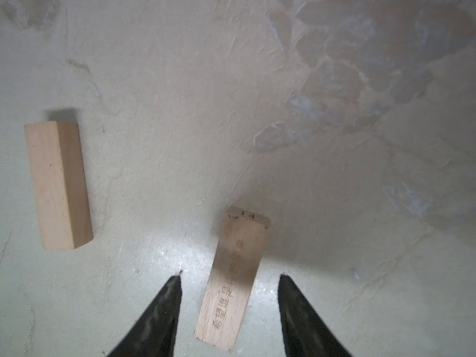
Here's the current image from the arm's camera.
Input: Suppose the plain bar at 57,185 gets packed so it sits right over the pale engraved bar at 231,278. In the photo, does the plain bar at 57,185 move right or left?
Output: right
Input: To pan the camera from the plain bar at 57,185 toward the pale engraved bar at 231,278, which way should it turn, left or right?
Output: right
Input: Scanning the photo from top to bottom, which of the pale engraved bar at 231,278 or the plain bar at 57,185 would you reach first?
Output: the plain bar
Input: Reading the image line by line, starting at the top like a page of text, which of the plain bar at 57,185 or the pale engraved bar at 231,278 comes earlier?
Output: the plain bar
